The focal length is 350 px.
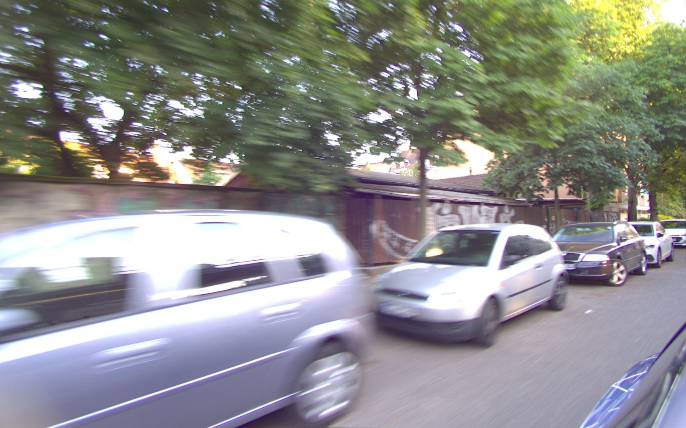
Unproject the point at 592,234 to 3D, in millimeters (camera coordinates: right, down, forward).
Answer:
(6567, 608, 9157)

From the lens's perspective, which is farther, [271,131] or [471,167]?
[471,167]

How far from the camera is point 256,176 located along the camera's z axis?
566 cm

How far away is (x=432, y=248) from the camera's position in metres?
5.57

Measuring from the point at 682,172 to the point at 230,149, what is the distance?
134 ft

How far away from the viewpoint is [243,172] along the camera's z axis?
18.5 ft

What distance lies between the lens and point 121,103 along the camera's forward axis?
4.89m

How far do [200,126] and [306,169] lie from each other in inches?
68.1

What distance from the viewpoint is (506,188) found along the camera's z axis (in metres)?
17.7

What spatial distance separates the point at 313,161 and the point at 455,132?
5.01 m

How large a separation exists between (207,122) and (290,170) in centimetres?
144

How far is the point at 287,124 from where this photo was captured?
5099 mm

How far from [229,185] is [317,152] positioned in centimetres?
224

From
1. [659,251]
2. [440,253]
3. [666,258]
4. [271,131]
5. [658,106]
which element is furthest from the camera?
[658,106]

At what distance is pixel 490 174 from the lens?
16.1m

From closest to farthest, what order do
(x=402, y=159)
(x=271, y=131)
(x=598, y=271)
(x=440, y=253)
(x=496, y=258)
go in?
(x=496, y=258) → (x=271, y=131) → (x=440, y=253) → (x=402, y=159) → (x=598, y=271)

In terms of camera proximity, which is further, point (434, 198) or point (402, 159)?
point (434, 198)

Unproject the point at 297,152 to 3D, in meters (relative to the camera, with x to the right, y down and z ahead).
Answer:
(-0.67, -0.90, 5.79)

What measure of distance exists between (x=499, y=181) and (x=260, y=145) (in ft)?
46.4

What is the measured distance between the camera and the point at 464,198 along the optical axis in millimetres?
12117

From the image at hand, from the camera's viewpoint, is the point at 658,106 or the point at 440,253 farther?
the point at 658,106

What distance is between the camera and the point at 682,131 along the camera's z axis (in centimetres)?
1606

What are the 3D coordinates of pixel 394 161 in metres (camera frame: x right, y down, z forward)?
(1.11, -0.92, 7.07)
